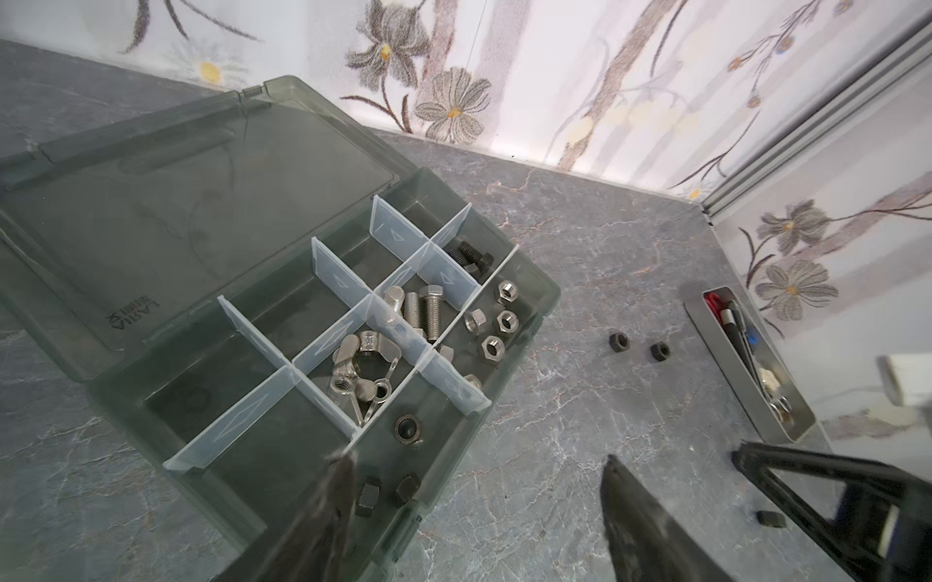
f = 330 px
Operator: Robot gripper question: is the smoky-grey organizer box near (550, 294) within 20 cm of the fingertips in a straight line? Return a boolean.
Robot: False
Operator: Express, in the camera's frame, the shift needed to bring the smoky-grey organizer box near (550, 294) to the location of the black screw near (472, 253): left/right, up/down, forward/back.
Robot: Left by 8.2 cm, then up by 4.2 cm, then forward by 2.0 cm.
